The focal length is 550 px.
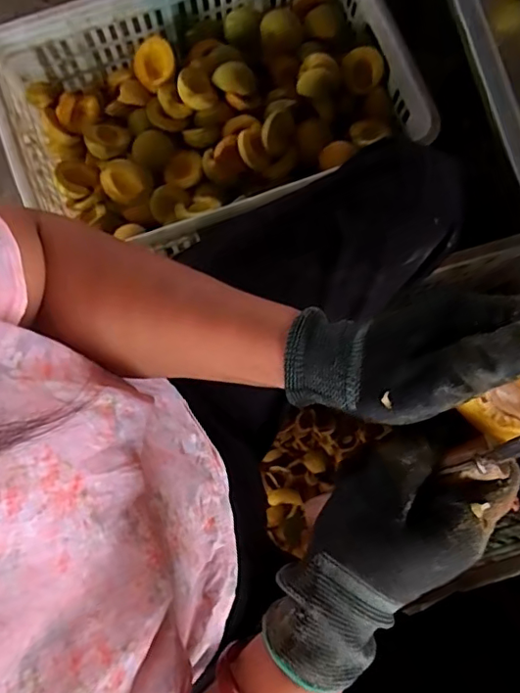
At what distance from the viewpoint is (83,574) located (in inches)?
10.72

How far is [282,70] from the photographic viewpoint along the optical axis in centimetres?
76.7

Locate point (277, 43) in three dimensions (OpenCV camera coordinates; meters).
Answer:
(0.025, -0.429, 0.758)

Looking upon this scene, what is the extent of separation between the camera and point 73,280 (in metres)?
0.319

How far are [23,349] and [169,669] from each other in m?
0.184

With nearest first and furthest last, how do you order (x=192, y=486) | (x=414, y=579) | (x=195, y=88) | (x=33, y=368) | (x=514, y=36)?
1. (x=414, y=579)
2. (x=33, y=368)
3. (x=192, y=486)
4. (x=514, y=36)
5. (x=195, y=88)

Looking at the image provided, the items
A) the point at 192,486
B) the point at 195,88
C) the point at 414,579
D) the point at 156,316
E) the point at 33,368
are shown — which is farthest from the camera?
the point at 195,88

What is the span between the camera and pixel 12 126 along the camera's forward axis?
0.678 meters

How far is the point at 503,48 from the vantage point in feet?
1.856

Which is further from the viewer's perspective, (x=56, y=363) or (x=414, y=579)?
(x=56, y=363)

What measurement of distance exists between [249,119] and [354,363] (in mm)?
544

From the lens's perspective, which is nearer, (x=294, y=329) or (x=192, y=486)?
(x=294, y=329)

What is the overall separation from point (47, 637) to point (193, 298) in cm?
18.1

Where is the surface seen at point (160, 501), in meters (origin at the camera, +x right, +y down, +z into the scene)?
(-0.065, 0.101, 0.361)

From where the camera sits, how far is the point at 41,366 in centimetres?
28.5

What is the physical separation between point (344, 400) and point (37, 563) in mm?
156

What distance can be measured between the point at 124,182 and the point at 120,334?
0.476 metres

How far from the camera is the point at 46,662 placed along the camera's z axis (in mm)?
243

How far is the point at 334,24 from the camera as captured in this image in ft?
2.491

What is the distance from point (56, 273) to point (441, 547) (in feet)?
0.826

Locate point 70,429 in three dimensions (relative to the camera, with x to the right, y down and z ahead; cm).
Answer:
(-9.0, 3.9, 26.3)

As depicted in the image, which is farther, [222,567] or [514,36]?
[514,36]

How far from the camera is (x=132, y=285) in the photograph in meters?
0.321
